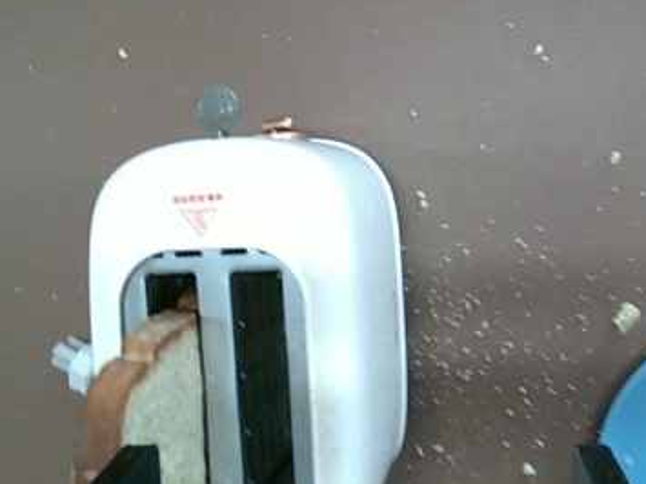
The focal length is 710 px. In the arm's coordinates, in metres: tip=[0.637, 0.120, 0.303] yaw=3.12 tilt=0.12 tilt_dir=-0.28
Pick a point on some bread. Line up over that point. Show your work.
Bread: pixel (146, 395)
Going straight down, the gripper lands at: (454, 258)
Offset right in the picture ≈ -0.110 m
Offset up in the picture ≈ -0.024 m
Picture right, in the arm's axes = (cos(yaw), sin(yaw)) = (cos(3.12), sin(3.12)) = (-1.000, 0.022)
Picture up, in the arm's axes = (-sin(yaw), cos(yaw)) = (-0.022, -1.000)
Move = offset right × picture right + offset up × picture up = -0.110 × (-1.000, 0.022) + (-0.024) × (-0.022, -1.000) = (0.111, 0.022) m
New position = tip + move = (0.637, 0.120) + (0.111, 0.022) = (0.748, 0.142) m
Distance to move = √(0.111² + 0.022²) = 0.113 m
Lined up before the move (within 0.02 m)? 0.113 ≥ 0.02, so no
